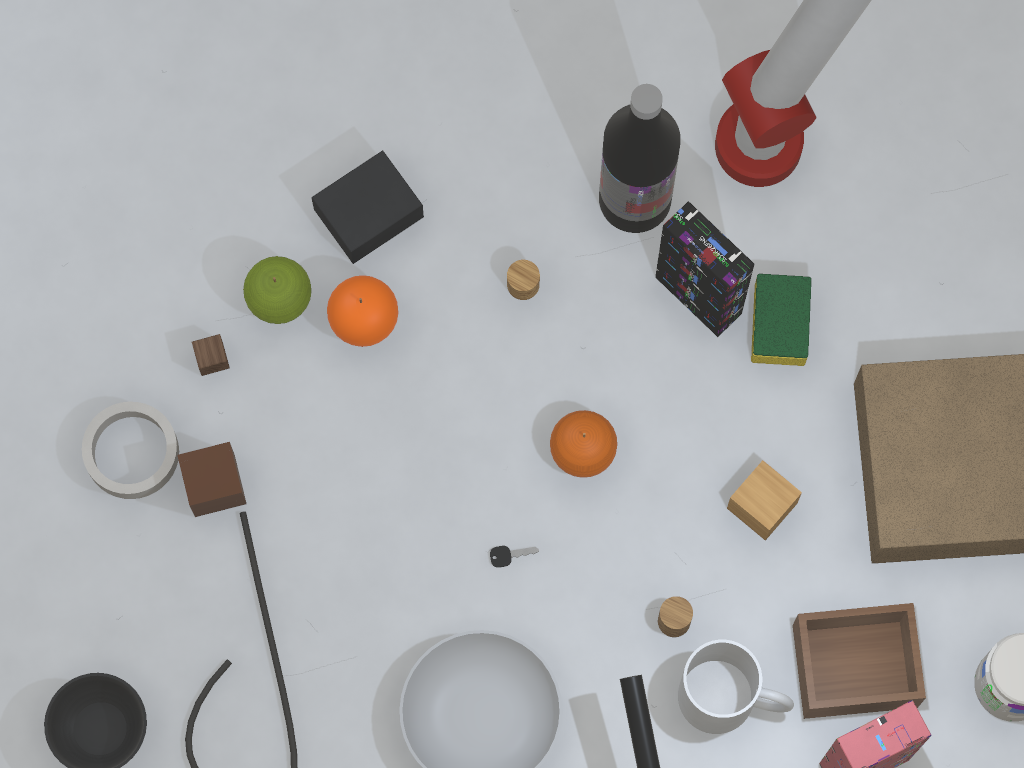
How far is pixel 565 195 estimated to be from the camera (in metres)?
3.18

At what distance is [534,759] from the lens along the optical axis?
3007 millimetres

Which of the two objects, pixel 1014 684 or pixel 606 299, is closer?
pixel 1014 684

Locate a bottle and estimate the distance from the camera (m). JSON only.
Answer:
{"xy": [639, 163], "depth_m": 2.978}

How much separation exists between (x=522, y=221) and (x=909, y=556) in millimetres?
530

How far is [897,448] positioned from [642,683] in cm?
35.6

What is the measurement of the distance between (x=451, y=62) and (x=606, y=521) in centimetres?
52.0

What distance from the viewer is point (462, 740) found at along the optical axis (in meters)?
3.03

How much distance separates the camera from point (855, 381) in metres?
3.11

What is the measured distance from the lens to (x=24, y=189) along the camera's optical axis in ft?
10.45

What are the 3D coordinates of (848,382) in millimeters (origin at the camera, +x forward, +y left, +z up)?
(3130, -345, 2)

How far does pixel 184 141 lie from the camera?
125.93 inches

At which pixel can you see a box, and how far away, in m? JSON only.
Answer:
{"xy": [880, 741], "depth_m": 2.858}

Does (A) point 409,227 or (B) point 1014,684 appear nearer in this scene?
(B) point 1014,684

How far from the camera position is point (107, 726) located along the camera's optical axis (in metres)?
3.04

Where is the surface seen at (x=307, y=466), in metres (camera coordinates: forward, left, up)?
(3.109, 0.208, -0.084)

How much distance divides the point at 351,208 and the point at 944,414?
2.096 ft

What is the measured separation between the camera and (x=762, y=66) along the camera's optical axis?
2.99m
